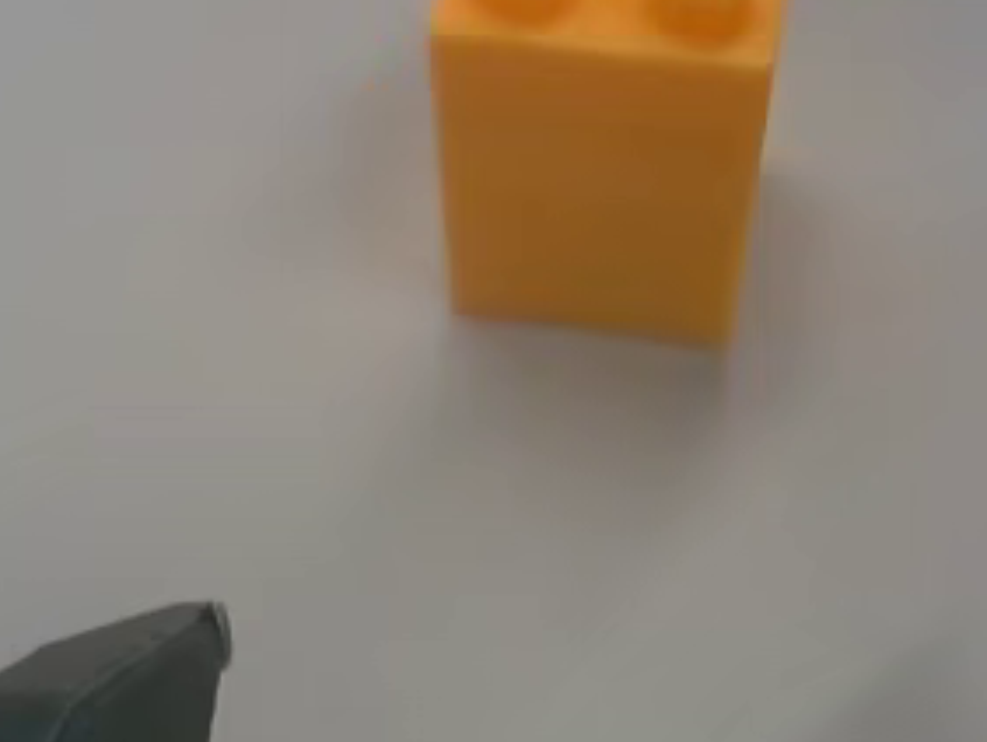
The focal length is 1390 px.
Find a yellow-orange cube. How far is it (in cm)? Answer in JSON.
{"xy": [617, 78], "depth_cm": 12.5}
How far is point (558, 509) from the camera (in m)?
0.139
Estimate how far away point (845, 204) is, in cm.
15.9
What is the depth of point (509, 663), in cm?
12.9
